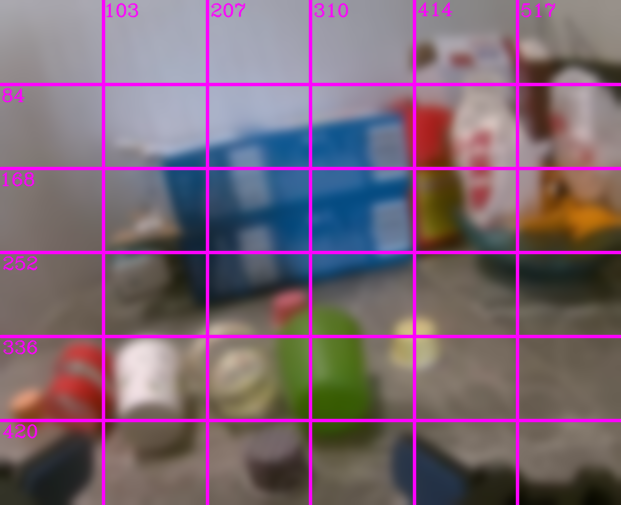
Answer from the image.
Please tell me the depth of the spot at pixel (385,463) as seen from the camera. 29.8 cm
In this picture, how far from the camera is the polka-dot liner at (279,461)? 28.0 cm
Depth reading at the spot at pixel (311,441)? 33.3 cm
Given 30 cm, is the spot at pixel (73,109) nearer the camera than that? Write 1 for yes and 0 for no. 0
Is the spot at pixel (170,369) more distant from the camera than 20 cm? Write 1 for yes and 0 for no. 1
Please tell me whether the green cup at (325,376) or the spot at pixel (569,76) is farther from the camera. the spot at pixel (569,76)
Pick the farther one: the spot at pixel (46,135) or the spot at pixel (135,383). the spot at pixel (46,135)
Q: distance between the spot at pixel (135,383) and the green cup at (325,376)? 15.2 cm
